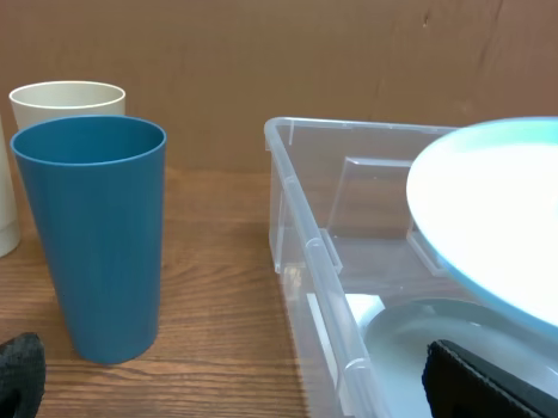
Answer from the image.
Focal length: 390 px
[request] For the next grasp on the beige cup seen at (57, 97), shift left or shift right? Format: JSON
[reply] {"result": "left"}
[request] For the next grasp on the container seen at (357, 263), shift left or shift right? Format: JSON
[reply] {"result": "right"}
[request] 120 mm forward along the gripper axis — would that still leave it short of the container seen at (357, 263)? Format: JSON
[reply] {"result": true}
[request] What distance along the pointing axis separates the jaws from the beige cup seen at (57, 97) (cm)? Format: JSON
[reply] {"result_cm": 27.8}
